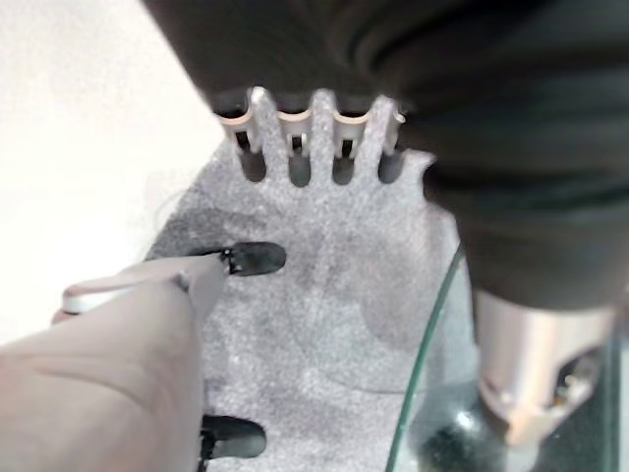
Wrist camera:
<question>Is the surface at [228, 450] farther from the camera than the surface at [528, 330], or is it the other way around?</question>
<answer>The surface at [228, 450]</answer>
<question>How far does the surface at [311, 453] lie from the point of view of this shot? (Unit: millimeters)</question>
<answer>674mm</answer>
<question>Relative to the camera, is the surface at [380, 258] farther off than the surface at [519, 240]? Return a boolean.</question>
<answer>True</answer>
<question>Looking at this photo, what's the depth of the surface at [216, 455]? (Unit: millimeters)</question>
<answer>585mm</answer>
